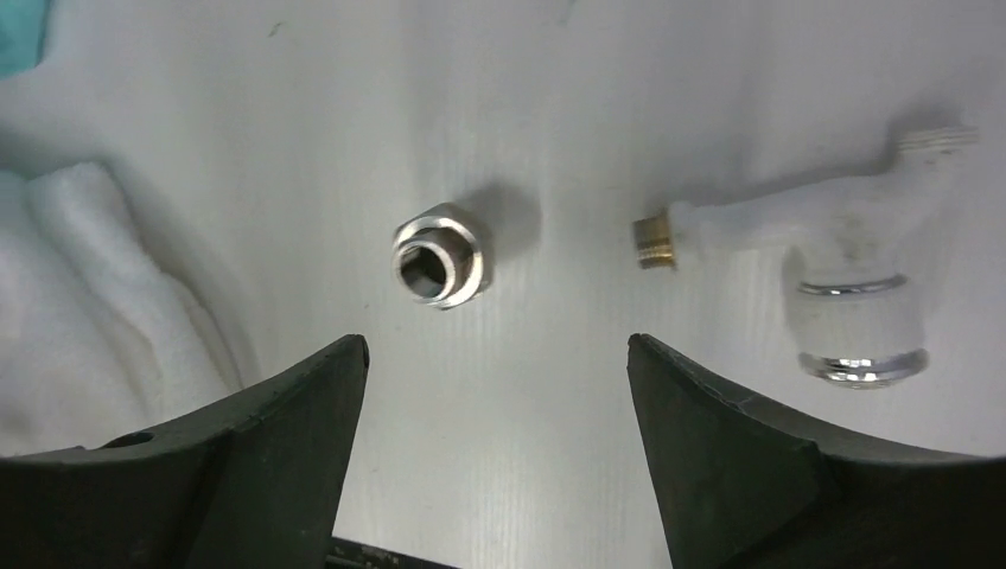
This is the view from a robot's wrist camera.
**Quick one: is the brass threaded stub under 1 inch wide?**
Yes

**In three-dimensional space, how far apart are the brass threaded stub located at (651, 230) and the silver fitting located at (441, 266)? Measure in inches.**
That's roughly 3.1 inches.

